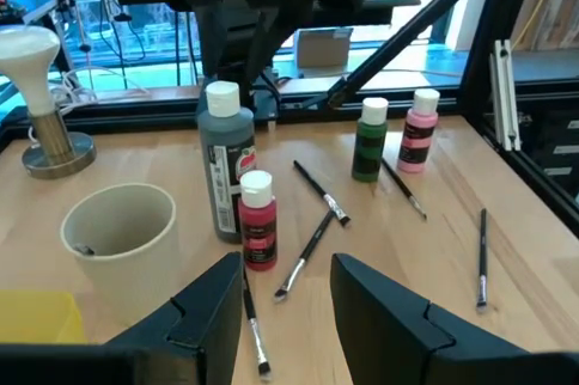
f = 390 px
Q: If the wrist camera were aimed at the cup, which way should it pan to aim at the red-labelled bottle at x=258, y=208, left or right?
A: Right
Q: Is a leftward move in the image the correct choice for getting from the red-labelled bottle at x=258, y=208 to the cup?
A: Yes
